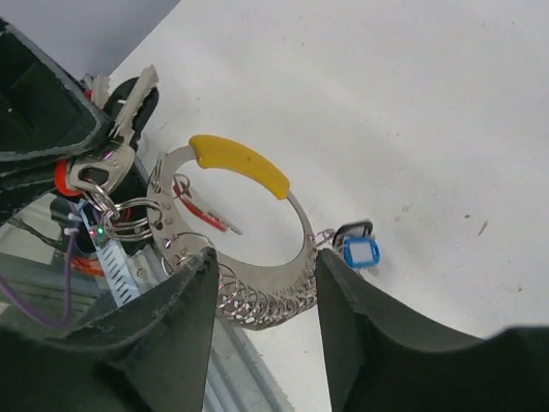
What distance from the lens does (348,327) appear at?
8.9 cm

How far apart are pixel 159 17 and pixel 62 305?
793 millimetres

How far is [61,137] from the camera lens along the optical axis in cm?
15.5

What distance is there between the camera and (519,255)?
1.080 feet

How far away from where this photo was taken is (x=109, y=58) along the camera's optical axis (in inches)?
29.00

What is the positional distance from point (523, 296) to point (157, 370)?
0.333 meters

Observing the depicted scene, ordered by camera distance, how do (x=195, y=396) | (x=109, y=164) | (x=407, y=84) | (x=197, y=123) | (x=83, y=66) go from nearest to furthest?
1. (x=195, y=396)
2. (x=109, y=164)
3. (x=407, y=84)
4. (x=197, y=123)
5. (x=83, y=66)

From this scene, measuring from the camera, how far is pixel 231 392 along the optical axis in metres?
0.400

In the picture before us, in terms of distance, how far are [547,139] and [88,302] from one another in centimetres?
113.9

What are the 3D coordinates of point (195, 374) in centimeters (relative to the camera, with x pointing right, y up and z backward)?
(-2.0, -4.3, -10.2)

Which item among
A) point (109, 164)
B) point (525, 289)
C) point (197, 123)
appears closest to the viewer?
point (109, 164)

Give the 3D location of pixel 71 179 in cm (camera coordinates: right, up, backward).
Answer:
(-8.5, 1.1, -16.7)

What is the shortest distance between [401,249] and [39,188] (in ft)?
0.979

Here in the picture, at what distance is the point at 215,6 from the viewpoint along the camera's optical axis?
63.3cm

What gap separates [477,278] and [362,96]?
0.747 feet

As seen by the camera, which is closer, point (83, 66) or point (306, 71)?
point (306, 71)

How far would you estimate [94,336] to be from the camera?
6.7cm

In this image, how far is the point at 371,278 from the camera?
37.5 centimetres

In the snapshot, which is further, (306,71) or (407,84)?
(306,71)

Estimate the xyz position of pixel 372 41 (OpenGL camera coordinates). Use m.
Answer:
(0.115, 0.193, -0.472)

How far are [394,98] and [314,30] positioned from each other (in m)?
0.162

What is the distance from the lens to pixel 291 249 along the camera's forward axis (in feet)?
1.385

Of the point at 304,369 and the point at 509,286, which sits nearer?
the point at 509,286
